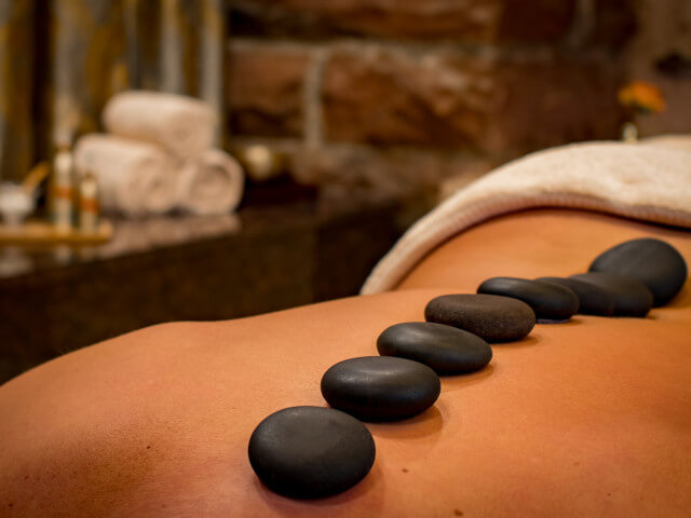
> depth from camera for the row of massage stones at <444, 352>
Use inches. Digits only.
23.7
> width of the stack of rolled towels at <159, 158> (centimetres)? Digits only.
22.6
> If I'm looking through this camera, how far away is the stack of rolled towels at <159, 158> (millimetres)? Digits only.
1284
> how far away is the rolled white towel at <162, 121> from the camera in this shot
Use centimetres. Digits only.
129.1
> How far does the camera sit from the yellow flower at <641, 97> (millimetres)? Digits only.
1426
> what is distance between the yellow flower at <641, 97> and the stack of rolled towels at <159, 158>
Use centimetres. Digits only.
70.9
